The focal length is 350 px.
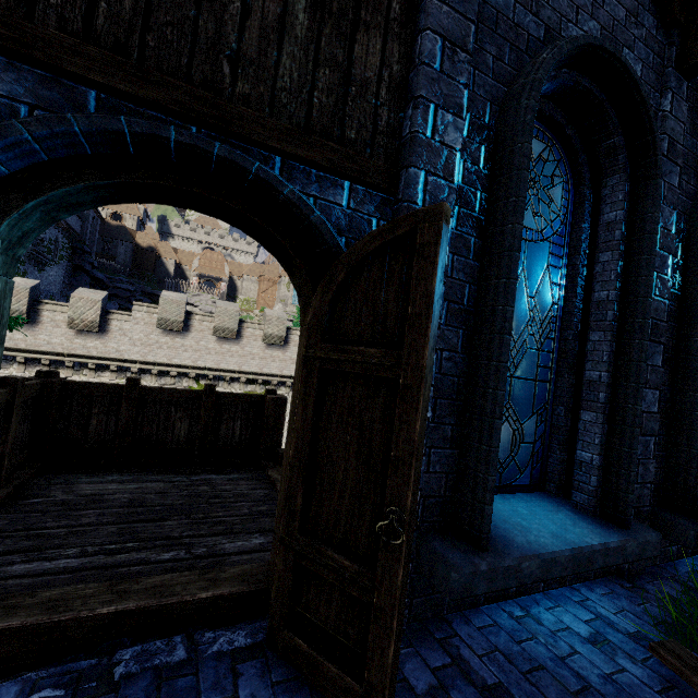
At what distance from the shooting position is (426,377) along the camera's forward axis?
1.76 meters

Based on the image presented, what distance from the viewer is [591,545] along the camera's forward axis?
2764 mm

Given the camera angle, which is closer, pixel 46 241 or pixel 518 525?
pixel 518 525

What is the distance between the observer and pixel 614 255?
3.38m

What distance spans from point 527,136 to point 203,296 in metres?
60.3

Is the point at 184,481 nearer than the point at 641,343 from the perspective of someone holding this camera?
No

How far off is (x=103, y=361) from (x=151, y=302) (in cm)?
3722

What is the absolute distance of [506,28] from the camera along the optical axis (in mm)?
2785

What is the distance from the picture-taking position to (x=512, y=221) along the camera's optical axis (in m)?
2.51

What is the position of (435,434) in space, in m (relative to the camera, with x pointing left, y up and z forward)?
(-0.64, -0.63, 2.56)

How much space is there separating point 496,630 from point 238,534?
2.33 m

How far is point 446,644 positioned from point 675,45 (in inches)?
239

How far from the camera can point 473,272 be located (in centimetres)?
269

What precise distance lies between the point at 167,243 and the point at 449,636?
72.0 m

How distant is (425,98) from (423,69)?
195 mm

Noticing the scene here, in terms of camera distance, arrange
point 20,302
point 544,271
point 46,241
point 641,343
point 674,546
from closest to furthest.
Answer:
point 641,343 → point 544,271 → point 674,546 → point 20,302 → point 46,241

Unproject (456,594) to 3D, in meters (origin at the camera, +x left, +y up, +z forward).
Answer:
(-0.67, -1.54, 2.18)

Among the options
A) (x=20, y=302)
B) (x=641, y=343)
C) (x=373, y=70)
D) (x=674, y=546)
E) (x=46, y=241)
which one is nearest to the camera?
(x=373, y=70)

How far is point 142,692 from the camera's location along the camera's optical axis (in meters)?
1.78

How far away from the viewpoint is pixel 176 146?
183 centimetres

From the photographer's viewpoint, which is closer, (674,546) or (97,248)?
(674,546)

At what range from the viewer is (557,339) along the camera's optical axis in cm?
371

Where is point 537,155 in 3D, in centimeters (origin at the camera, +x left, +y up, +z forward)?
(-190, 196, 353)
